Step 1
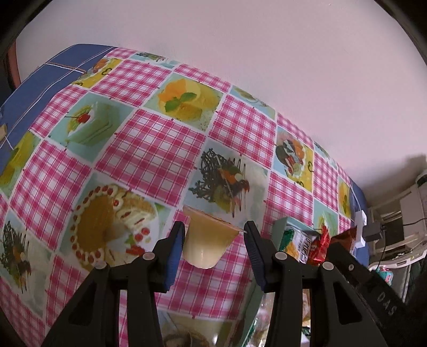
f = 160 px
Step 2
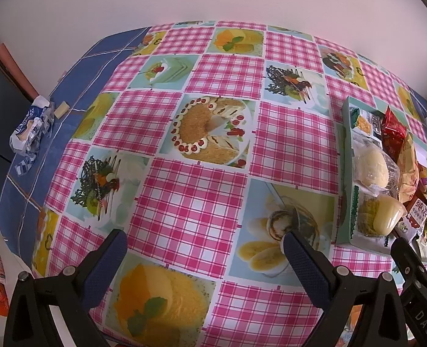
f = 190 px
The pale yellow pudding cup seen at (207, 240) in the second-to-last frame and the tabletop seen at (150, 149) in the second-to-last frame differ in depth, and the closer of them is the pale yellow pudding cup.
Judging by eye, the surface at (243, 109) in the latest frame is 26.0 cm from the camera.
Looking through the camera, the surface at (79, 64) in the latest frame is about 41.0 cm away.
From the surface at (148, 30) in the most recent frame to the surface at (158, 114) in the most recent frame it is 36.1 cm.
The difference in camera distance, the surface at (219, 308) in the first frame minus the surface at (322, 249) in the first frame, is -3.6 cm.
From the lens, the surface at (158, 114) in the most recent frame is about 27.2 cm away.
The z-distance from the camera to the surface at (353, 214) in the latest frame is 18.0 cm.
